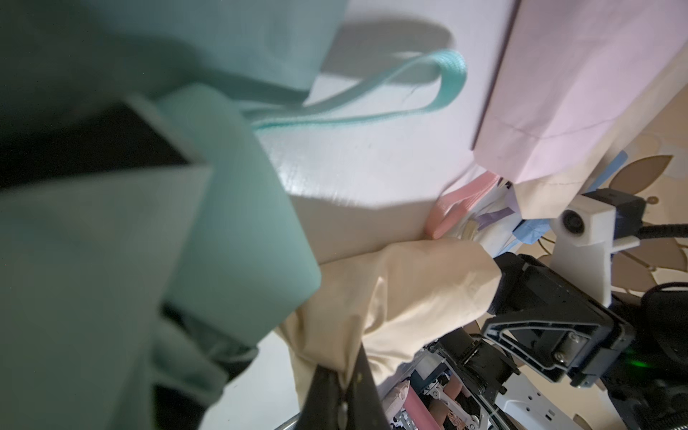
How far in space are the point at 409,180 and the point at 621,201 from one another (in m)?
0.214

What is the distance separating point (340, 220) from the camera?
0.327 feet

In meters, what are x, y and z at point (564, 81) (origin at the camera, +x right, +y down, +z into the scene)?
(0.076, -0.043, 0.083)

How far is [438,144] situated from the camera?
11.0 centimetres

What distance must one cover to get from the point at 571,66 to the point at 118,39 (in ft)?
0.393

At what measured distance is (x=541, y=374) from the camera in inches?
8.42

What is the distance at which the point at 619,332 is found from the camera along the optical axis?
193 mm

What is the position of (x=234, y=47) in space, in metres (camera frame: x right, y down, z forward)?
(-0.021, -0.030, 0.046)

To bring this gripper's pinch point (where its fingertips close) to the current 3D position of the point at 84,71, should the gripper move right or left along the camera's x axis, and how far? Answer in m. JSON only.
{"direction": "left", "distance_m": 0.040}

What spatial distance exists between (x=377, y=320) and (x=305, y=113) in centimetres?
8.2

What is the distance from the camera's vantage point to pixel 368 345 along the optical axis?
104 millimetres

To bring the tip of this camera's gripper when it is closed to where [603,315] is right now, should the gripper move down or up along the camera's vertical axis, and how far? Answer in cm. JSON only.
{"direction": "down", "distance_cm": 2.7}

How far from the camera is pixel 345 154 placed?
80mm

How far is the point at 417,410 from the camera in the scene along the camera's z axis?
83.4 cm

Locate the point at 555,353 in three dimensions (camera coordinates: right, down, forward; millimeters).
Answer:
(185, 113, 208)

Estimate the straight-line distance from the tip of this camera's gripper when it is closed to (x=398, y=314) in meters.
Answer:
0.030

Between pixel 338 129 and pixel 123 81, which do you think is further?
pixel 338 129

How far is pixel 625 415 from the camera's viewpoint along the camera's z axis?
0.794ft

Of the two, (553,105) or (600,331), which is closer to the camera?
(553,105)

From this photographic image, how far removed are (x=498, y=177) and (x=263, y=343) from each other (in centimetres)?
15.6

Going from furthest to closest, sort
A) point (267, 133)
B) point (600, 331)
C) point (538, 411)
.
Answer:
1. point (538, 411)
2. point (600, 331)
3. point (267, 133)

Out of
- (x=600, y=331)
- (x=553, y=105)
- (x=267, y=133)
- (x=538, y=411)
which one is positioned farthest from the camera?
(x=538, y=411)

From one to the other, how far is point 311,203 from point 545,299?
0.267 metres

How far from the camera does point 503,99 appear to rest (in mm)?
103

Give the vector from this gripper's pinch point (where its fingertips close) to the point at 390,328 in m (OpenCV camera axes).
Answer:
(0.021, -0.003, 0.013)

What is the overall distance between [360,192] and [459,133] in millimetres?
60

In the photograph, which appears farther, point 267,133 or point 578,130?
point 578,130
